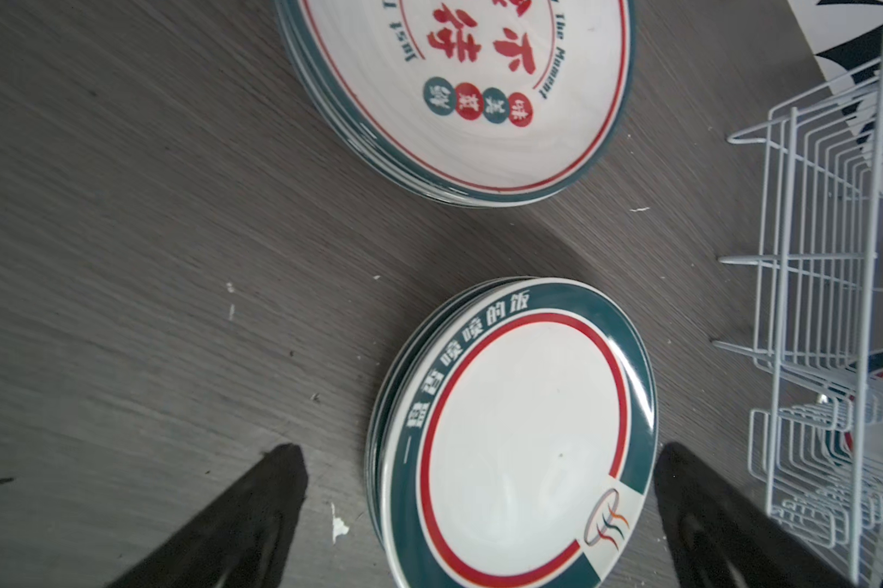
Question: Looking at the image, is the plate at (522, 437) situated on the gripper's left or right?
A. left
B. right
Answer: B.

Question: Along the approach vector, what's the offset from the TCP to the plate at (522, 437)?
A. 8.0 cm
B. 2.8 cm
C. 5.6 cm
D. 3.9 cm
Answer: A.

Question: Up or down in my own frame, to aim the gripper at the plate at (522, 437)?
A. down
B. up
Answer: A.

